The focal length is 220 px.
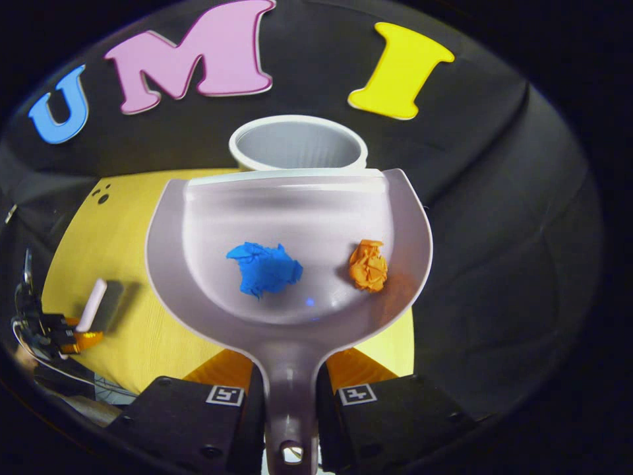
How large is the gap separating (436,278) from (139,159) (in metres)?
1.072

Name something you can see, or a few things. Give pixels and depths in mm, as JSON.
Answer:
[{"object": "open white bin", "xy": [296, 142], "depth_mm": 407}, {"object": "blue wad", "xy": [264, 269], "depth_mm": 159}]

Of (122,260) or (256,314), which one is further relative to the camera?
(122,260)

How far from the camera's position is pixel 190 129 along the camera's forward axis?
388 mm

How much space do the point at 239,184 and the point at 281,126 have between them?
11.16 inches

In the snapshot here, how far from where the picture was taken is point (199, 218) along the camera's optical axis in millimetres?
168

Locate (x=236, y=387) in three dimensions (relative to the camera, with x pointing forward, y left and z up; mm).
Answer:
(63, 31, -72)

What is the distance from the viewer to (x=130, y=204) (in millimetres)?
448

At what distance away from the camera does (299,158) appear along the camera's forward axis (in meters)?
0.437

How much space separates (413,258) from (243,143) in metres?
0.352

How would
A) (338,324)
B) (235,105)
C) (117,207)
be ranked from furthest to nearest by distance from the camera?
1. (117,207)
2. (235,105)
3. (338,324)

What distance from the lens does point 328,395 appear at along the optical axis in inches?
2.63

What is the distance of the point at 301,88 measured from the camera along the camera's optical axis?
1.033 feet

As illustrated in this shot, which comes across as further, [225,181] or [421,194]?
[421,194]

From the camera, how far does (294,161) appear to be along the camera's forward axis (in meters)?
0.443

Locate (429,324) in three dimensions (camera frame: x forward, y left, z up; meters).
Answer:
(0.599, -0.403, -0.332)

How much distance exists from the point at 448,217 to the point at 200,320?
745mm

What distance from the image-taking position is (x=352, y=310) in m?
0.151
